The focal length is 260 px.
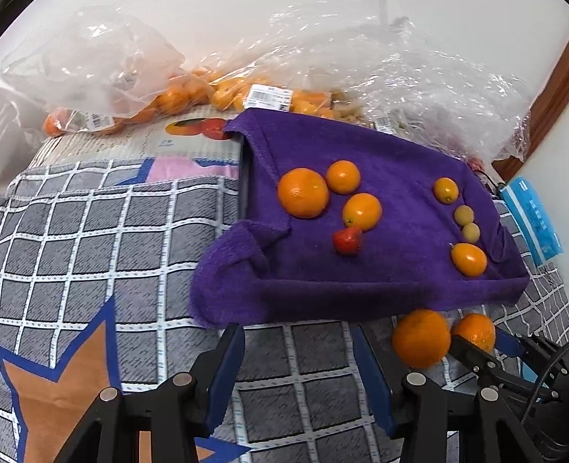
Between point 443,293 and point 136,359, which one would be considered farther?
point 443,293

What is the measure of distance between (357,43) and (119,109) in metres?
0.307

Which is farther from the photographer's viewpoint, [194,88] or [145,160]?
[194,88]

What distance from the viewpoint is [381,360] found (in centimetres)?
8.0

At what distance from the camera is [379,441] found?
0.393 ft

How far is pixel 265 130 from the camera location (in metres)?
0.259

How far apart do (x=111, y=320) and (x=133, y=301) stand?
20 mm

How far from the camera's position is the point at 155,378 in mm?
118

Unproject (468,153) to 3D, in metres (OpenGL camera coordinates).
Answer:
(0.287, 0.133, -0.325)

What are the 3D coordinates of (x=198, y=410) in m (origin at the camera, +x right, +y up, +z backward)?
(-0.027, -0.053, -0.062)

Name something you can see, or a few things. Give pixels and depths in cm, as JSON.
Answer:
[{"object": "grey checked cloth", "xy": [92, 244], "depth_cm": 16.4}]

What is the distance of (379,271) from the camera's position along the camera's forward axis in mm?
200

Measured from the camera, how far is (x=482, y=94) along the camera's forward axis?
23.2 centimetres

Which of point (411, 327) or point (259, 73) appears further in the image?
point (259, 73)

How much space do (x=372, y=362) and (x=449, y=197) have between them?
0.896 ft

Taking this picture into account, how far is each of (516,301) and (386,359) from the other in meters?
0.279

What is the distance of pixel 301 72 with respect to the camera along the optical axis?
0.984 ft

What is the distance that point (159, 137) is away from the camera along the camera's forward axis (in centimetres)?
25.3
